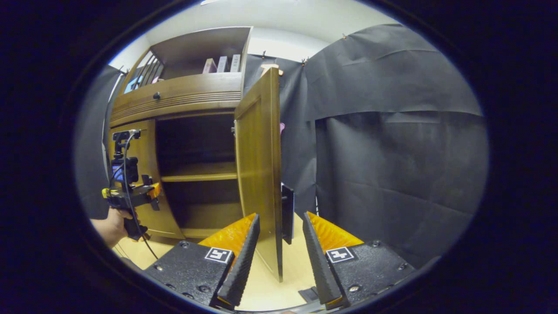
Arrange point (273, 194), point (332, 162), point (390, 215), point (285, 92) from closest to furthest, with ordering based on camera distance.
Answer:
point (273, 194) → point (390, 215) → point (332, 162) → point (285, 92)

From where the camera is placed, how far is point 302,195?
1198 millimetres

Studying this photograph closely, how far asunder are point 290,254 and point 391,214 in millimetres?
490

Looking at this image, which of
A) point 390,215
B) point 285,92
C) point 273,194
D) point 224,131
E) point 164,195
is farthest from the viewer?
point 285,92

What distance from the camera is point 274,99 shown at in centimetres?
13.8

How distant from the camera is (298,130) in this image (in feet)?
3.691

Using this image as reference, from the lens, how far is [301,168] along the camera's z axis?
1.169 meters

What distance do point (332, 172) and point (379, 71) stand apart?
0.719m

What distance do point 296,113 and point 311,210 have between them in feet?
3.305

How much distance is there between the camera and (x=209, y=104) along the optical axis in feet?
1.144

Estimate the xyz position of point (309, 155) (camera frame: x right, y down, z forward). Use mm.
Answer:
(252, -46, 1170)

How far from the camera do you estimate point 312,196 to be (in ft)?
3.942

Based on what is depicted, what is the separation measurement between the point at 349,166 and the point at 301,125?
61.4cm

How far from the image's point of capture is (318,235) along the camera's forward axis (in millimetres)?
93

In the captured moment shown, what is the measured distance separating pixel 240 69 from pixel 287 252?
0.835 meters

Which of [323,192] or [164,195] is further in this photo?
[323,192]

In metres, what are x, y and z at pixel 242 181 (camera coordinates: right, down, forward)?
(-0.100, 0.064, 0.361)

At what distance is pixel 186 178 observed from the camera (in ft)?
1.229

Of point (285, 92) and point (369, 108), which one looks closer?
point (369, 108)

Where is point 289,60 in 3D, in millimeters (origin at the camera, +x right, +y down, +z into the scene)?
(91, -1126, 1056)

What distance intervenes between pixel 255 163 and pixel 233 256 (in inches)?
6.58

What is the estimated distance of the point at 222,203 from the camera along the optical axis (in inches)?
29.20

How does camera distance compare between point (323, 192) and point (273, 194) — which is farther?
point (323, 192)
